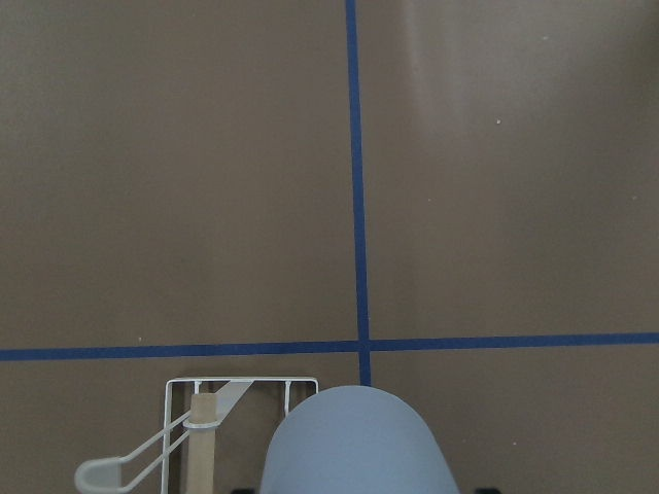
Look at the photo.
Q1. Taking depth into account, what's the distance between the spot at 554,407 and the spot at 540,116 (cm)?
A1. 27.7

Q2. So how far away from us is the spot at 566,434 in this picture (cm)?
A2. 43.0

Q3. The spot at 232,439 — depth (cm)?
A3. 42.1

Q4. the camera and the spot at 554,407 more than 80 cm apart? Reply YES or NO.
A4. NO.

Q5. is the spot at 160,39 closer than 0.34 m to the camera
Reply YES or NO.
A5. NO.

